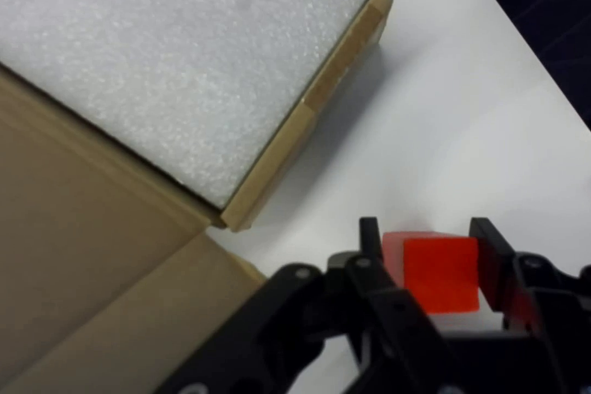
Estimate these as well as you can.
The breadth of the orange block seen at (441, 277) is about 1.1 inches.
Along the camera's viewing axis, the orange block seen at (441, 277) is 6.1 inches out.
